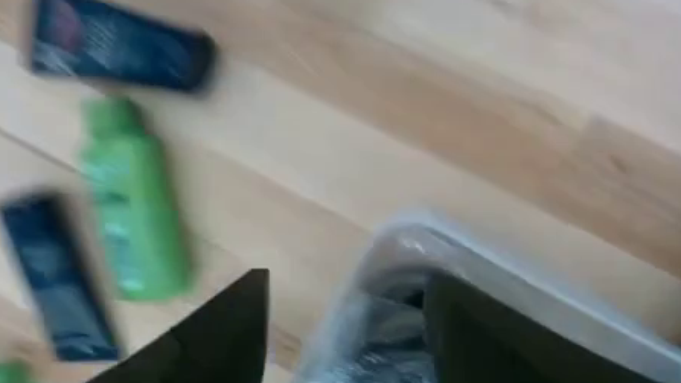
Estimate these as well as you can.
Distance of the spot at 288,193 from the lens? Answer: around 9.4 inches
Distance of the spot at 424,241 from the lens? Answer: around 9.2 inches
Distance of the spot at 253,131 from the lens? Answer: around 9.3 inches
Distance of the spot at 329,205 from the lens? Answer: around 9.3 inches
